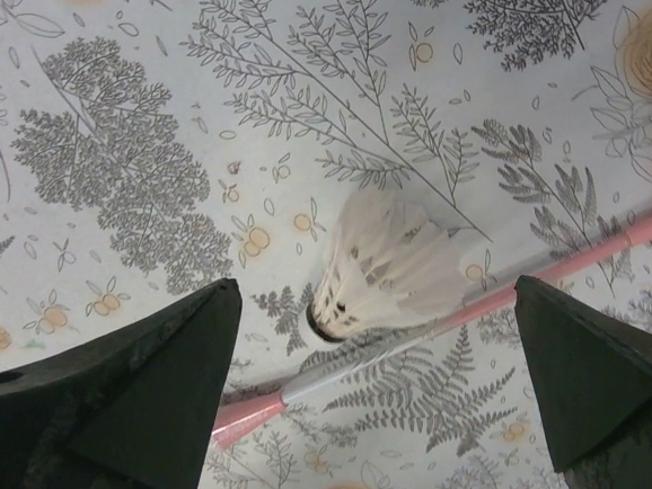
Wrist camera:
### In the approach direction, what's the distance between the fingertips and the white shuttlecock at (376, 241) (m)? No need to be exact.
0.06 meters along the approach axis.

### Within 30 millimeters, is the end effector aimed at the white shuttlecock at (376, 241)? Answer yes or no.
no

